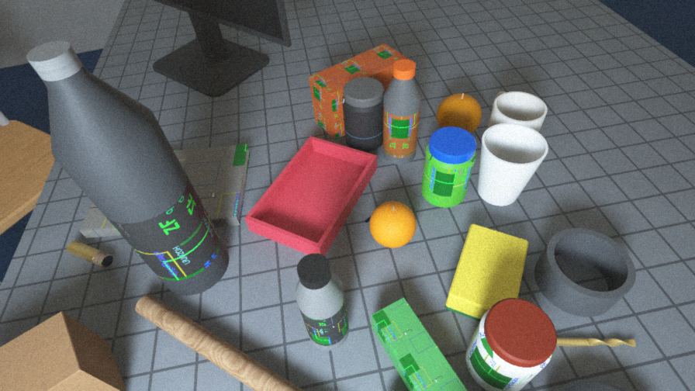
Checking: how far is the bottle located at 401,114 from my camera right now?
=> 550 millimeters
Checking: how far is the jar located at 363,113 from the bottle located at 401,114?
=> 61 millimeters
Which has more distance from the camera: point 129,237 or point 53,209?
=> Point 53,209
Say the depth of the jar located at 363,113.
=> 581 millimeters
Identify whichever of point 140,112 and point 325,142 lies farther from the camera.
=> Point 325,142
